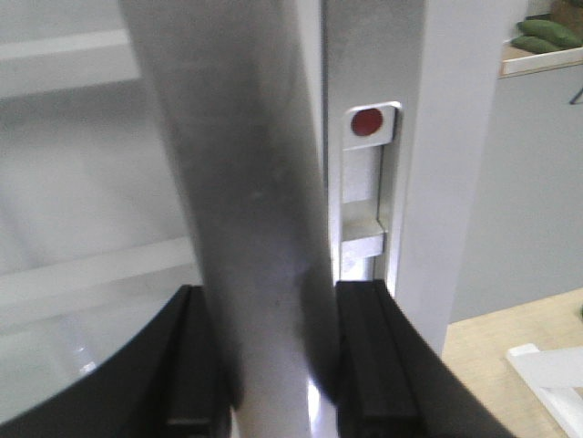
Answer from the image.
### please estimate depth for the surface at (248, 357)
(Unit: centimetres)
8.6 centimetres

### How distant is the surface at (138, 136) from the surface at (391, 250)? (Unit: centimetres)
13.3 centimetres

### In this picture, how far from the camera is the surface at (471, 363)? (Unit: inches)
44.3 inches

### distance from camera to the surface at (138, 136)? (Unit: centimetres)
20.2 centimetres

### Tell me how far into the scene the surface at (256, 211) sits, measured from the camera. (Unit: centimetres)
7.3 centimetres

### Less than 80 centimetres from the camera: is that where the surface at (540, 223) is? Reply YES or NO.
NO

